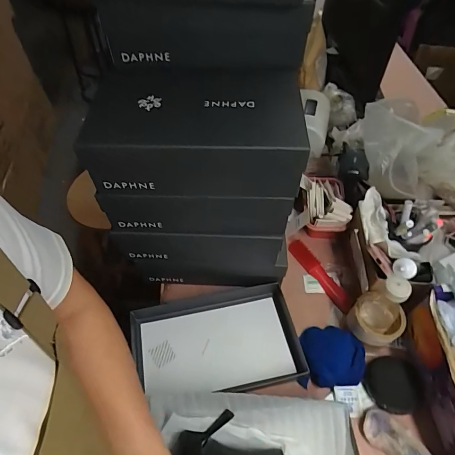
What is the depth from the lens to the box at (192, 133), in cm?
51.7
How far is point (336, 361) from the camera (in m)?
0.593
